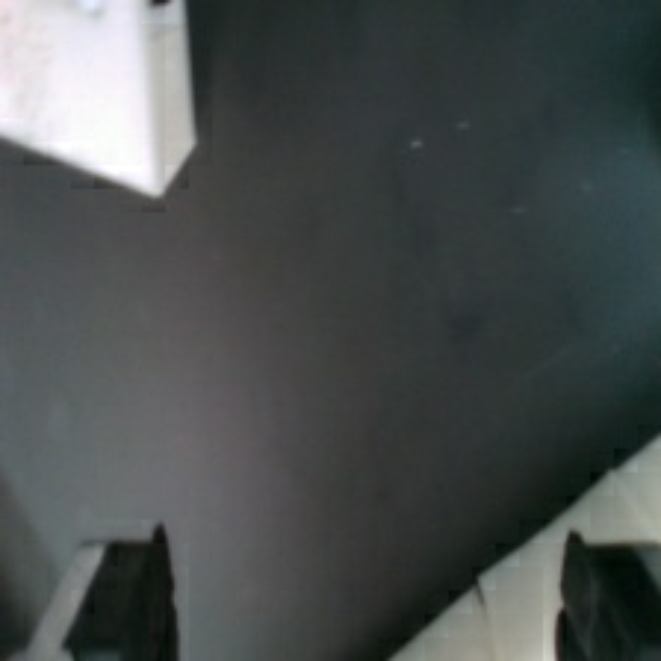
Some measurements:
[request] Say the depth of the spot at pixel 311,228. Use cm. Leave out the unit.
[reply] 13.7
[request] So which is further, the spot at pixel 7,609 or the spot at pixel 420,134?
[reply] spot at pixel 7,609
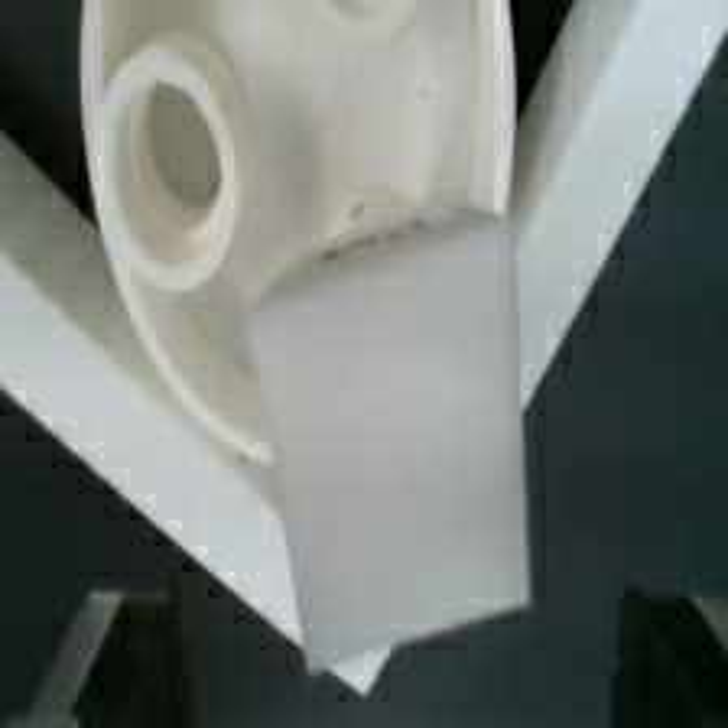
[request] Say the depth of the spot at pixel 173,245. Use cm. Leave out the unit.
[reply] 13.3
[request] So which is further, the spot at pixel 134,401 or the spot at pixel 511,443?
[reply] spot at pixel 134,401
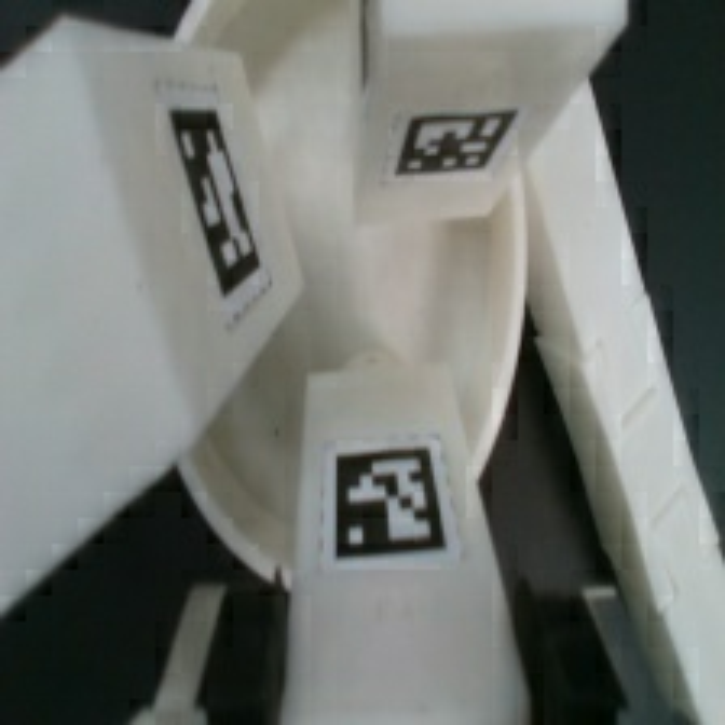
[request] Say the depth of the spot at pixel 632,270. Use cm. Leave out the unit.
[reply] 14.3
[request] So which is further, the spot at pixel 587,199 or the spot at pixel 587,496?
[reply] spot at pixel 587,496
